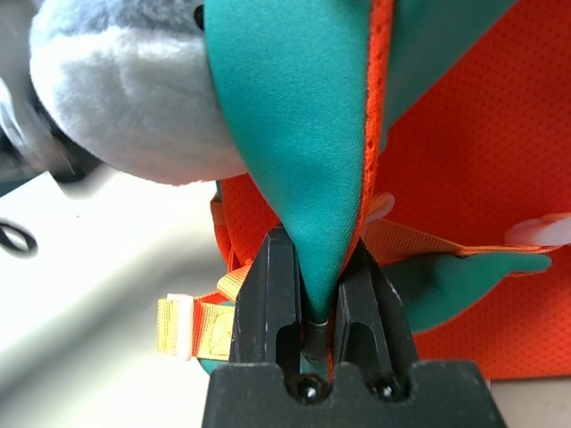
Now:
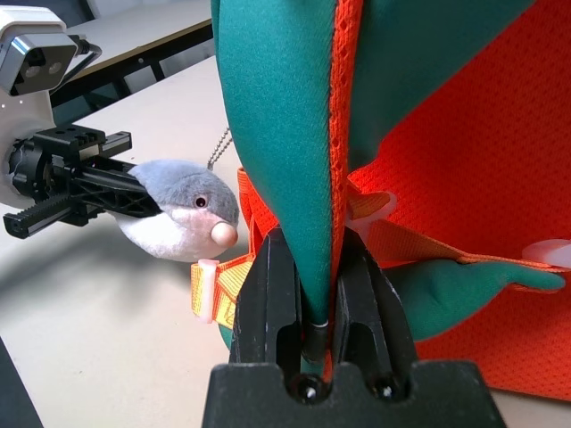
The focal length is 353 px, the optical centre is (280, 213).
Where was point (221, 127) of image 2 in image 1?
hidden
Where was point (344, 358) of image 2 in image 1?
on the gripper
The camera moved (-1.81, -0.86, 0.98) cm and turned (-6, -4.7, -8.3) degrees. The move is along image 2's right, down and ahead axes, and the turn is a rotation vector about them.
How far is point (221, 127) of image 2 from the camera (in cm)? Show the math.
Same point in image 1: hidden, so can't triangulate
Depth by eye ≈ 49.8 cm
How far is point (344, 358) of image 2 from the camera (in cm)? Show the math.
Same point in image 1: it moves with the camera, so can't triangulate
Depth by eye ≈ 8.6 cm
